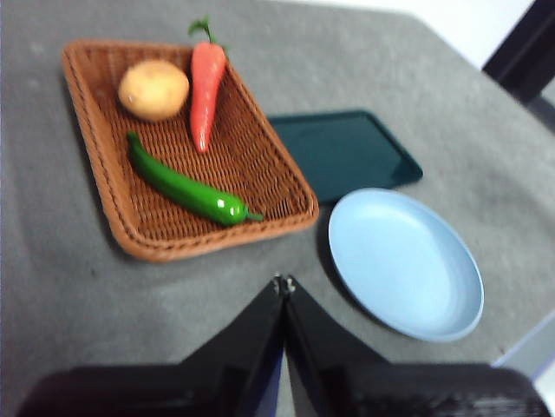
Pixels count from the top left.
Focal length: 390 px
How far off is the basket at (114, 187) from whoever took this picture?
Answer: 34 centimetres
Does the pepper at (180, 188) lie farther from the camera than the point at (511, 133)? Yes or no?
Answer: no
What's the straight distance from the pepper at (180, 188) over to the basket at (114, 187)?
Answer: 6 centimetres
How much depth separates the point at (186, 56) from the point at (532, 237)?
Answer: 11 centimetres
